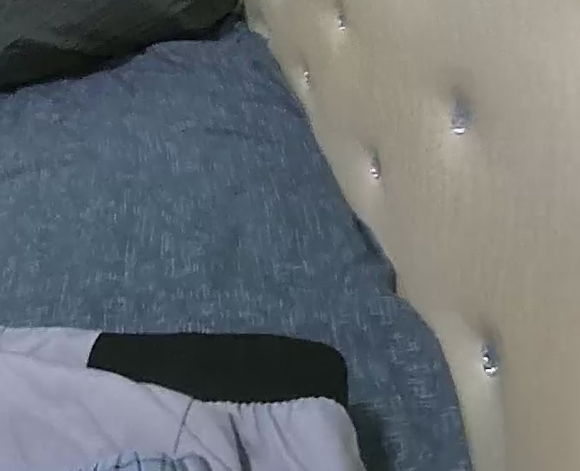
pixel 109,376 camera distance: 0.19 m
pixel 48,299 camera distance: 0.38 m
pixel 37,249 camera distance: 0.42 m
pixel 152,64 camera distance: 0.69 m
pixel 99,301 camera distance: 0.37 m
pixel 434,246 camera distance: 0.34 m
